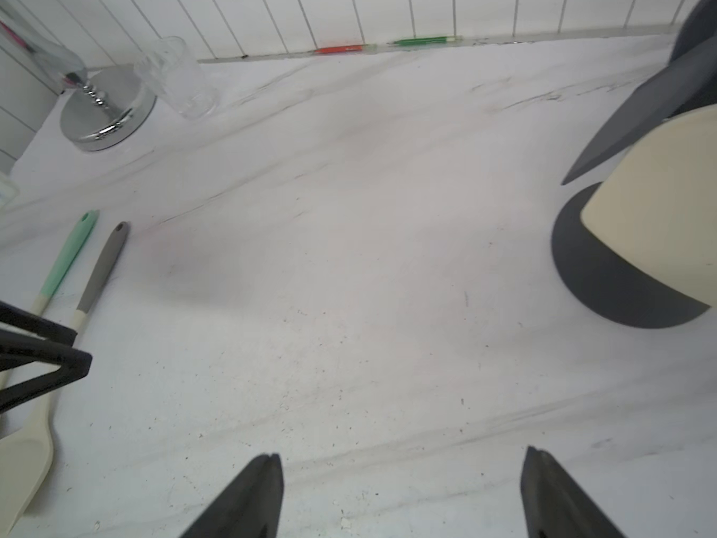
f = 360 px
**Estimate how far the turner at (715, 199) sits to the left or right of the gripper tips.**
159 millimetres to the right

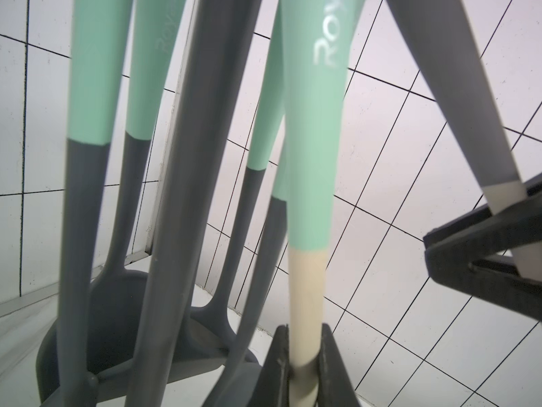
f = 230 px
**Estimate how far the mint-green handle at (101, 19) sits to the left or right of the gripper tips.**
54 millimetres to the left

